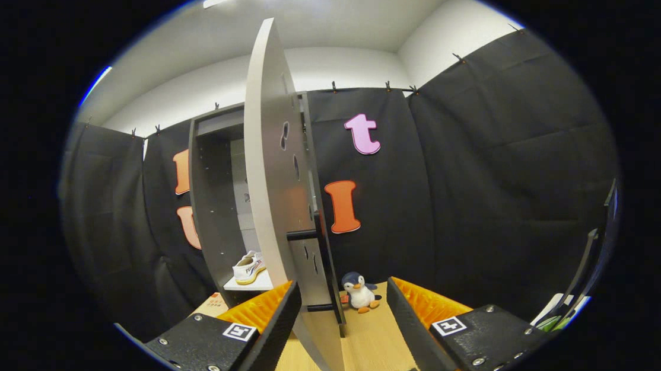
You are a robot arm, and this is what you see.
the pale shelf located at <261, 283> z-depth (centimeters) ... 50
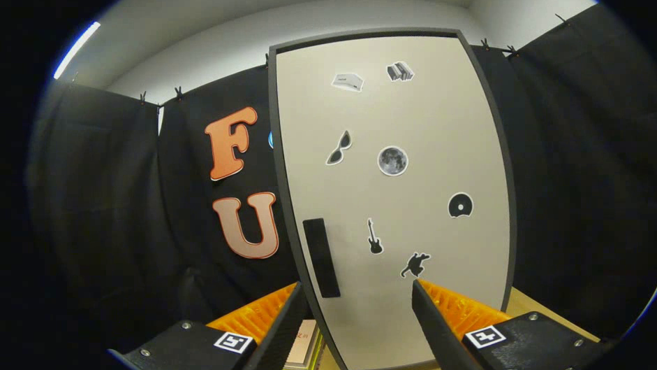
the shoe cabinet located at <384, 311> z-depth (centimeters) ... 32
